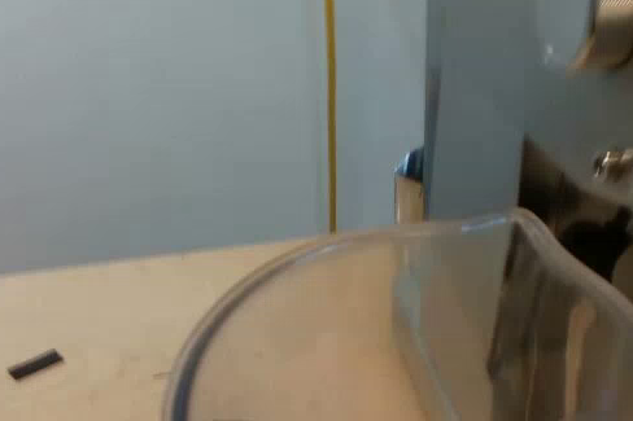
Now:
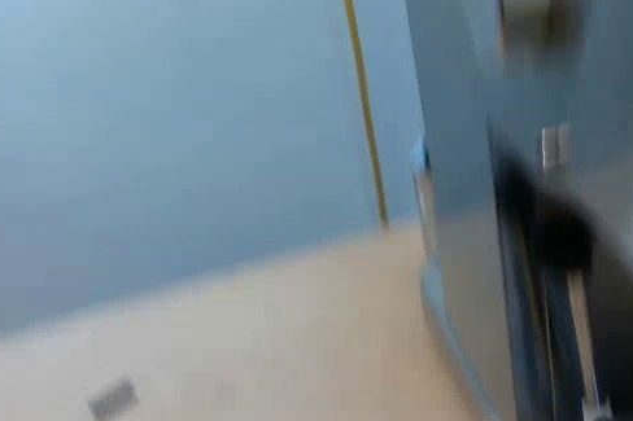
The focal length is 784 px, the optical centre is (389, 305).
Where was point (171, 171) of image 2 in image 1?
[116, 151]
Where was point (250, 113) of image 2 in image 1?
[209, 104]
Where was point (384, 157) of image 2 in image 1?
[340, 170]
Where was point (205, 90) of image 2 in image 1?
[165, 72]
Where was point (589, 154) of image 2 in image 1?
out of view
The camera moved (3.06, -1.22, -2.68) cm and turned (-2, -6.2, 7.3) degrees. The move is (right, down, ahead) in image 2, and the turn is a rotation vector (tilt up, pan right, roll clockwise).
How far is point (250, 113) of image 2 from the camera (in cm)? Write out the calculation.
Same point in image 1: (209, 104)
Lens distortion: small
Without the rotation = (209, 104) rotated by (2, 6.2, -7.3) degrees = (270, 98)
Shift in x = 270 - 250 = 20 px
Pixels from centre = 270 - 389 = -119 px
Depth = (focal length · move right - pixels from centre · move ahead) / shift = (784 · 3.06 - (-119) · (-2.68)) / 20 = (2399.04 - 318.92) / 20 = 2080.12 / 20 = 104.0 cm
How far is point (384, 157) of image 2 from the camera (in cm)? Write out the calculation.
Same point in image 1: (340, 170)
Lens distortion: small
Without the rotation = (340, 170) rotated by (2, 6.2, -7.3) degrees = (406, 144)
Shift in x = 406 - 384 = 22 px
Pixels from centre = 406 - 389 = 17 px
Depth = (focal length · move right - pixels from centre · move ahead) / shift = (784 · 3.06 - 17 · (-2.68)) / 22 = (2399.04 - (-45.56)) / 22 = 2444.6 / 22 = 111.1 cm
